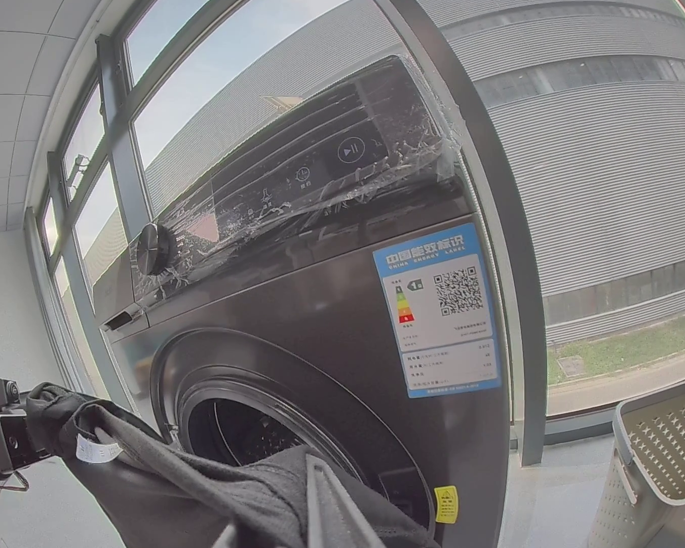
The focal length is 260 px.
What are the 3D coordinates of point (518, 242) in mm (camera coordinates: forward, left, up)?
(582, -414, 84)

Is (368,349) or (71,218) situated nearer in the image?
(368,349)

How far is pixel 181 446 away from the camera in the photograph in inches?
12.77

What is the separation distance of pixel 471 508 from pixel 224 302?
299mm

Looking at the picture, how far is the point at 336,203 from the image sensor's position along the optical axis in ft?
0.567

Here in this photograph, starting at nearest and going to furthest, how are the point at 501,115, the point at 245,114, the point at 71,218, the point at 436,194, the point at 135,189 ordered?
the point at 436,194, the point at 501,115, the point at 245,114, the point at 135,189, the point at 71,218

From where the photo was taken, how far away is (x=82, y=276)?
1687 millimetres

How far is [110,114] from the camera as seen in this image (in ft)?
3.605

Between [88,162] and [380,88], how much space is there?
2397 mm

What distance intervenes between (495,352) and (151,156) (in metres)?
1.668

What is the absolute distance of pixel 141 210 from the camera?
116.7 centimetres

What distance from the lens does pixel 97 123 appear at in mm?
1309

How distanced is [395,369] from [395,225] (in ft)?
0.328

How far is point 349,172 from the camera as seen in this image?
168 mm

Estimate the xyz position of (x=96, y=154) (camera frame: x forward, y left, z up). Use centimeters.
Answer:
(133.5, 169.2, 96.6)

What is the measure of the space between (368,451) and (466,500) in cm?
10.2

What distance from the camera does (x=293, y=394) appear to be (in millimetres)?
228

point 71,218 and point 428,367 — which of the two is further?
point 71,218

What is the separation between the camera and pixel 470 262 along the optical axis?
15.9 centimetres

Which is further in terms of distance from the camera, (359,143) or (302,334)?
(302,334)

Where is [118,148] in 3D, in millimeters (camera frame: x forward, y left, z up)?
(1116, 1217, 784)

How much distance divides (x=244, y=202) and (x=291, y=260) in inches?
2.44

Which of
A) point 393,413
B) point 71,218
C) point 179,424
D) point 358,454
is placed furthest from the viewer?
point 71,218
